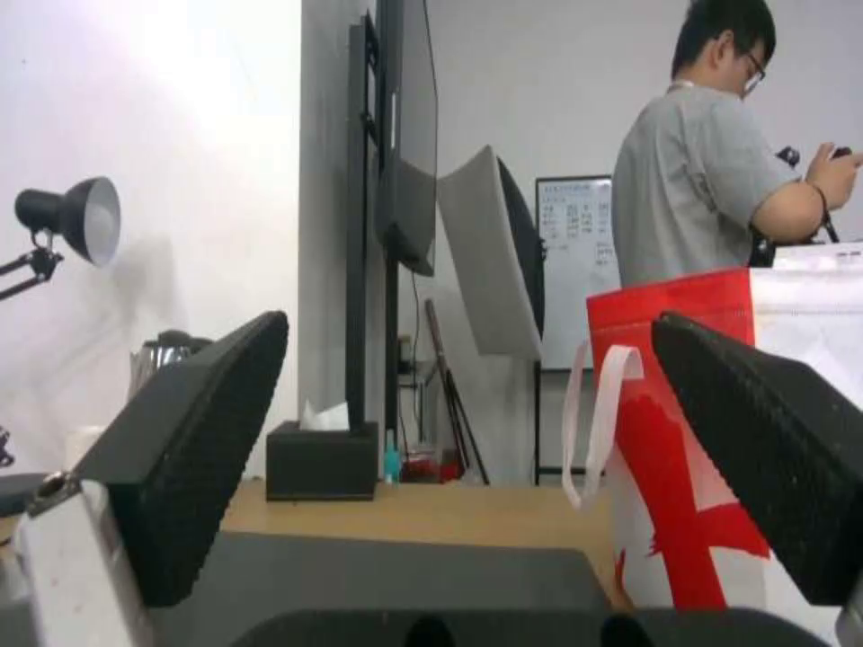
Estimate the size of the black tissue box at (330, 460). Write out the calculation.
Real span ≈ 20.6 cm
Endpoints: (266, 460), (378, 460)
Span in pixels = 378 - 266 = 112 px
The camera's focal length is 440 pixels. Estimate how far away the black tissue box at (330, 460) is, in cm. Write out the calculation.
Distance from the camera = focal length · real span / span in pixels = 440 · 20.6 / 112 = 80.9 cm
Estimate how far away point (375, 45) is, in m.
1.08
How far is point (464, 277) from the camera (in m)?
2.11
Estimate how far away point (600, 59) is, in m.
3.01
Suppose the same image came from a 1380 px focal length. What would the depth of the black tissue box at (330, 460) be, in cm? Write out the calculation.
Distance from the camera = focal length · real span / span in pixels = 1380 · 20.6 / 112 = 253.8 cm
